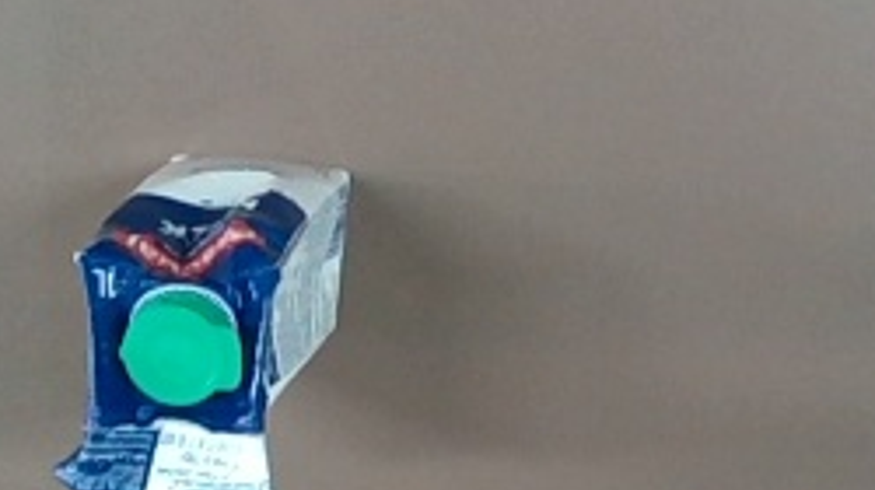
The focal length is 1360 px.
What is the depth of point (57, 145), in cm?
56.8
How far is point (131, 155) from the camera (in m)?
0.57
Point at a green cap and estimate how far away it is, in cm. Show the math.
Location: (180, 348)
Edge pixels: (120, 346), (239, 346)
Size in pixels = 239 - 120 = 119 px
Physical size ≈ 3.4 cm
Depth = focal length * physical size / size in pixels = 1360 * 3.4 / 119 = 38.9 cm
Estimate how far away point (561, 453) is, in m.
0.59
